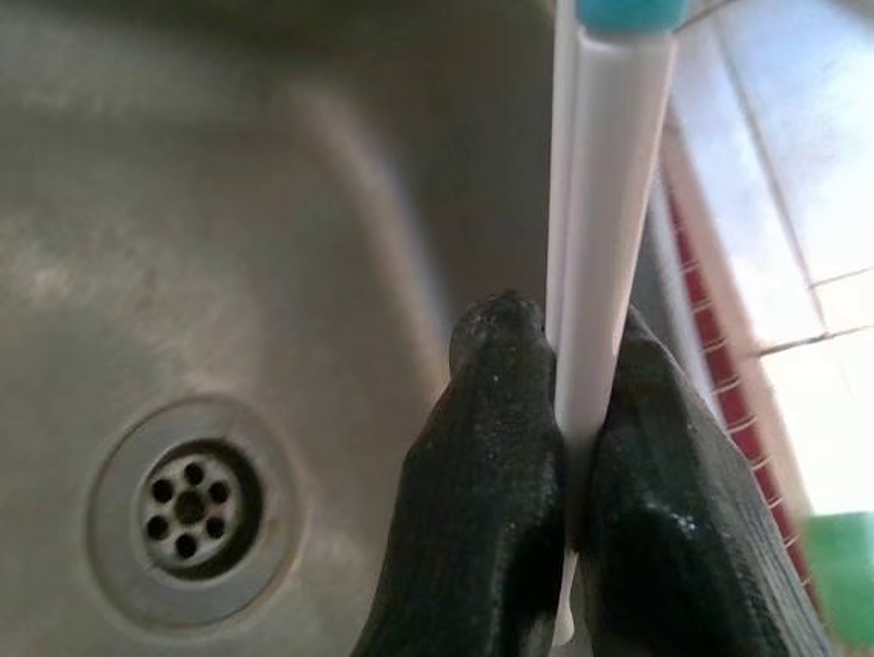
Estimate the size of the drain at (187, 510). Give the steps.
True span ~ 8.3 cm
Opposite edges: (144, 423), (237, 610)
Span in pixels = sqrt((237 - 144)**2 + (610 - 423)**2) = 209 px
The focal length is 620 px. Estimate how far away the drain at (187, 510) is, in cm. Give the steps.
Distance from the camera = focal length * true span / span in pixels = 620 * 8.3 / 209 = 24.6 cm
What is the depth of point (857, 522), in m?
0.31
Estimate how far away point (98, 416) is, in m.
0.22
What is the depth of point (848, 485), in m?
0.33
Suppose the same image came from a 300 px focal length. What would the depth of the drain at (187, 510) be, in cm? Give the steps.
Distance from the camera = focal length * true span / span in pixels = 300 * 8.3 / 209 = 11.9 cm
